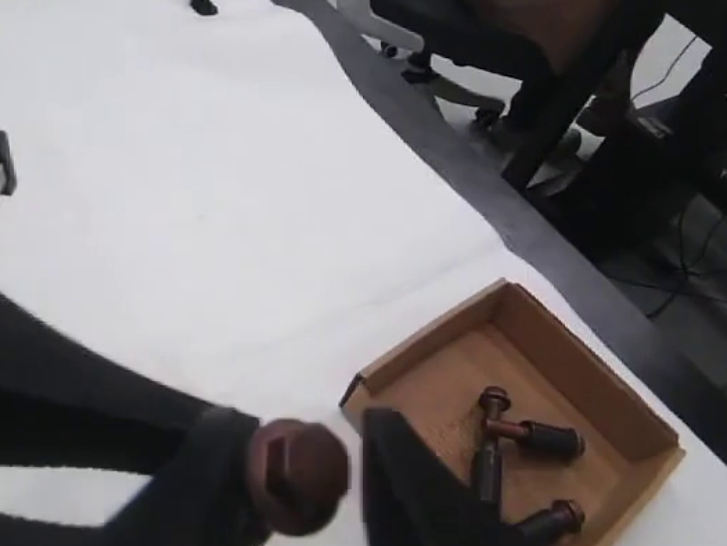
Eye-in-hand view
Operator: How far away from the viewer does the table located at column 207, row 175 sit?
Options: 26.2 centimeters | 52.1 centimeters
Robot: 52.1 centimeters
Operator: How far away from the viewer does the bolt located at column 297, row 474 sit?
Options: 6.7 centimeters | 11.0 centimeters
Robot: 11.0 centimeters
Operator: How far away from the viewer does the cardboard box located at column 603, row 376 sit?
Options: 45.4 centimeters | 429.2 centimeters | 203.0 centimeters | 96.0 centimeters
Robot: 45.4 centimeters
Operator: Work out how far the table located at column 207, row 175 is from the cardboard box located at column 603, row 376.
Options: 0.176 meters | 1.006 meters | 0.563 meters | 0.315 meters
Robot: 0.315 meters
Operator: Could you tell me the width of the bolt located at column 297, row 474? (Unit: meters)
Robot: 0.018 meters
